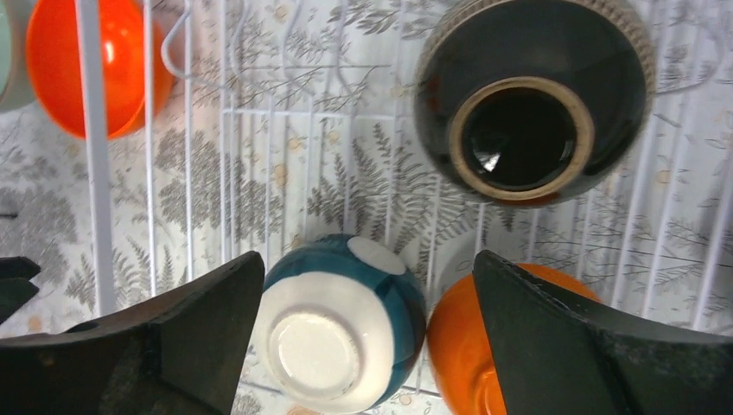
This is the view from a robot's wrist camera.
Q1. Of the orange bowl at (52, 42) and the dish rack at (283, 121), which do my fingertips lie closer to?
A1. the dish rack

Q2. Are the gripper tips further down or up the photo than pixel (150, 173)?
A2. down

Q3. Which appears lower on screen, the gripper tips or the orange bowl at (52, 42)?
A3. the gripper tips

